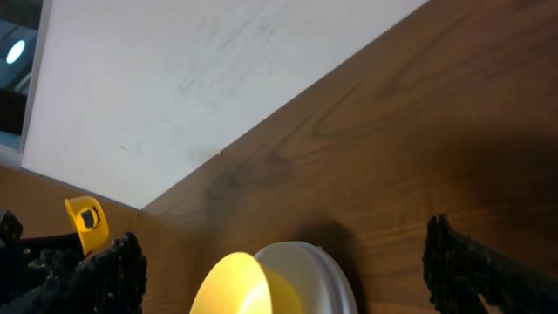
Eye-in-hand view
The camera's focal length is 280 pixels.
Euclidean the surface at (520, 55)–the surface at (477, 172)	104 mm
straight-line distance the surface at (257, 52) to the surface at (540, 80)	323 mm
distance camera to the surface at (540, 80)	203 mm
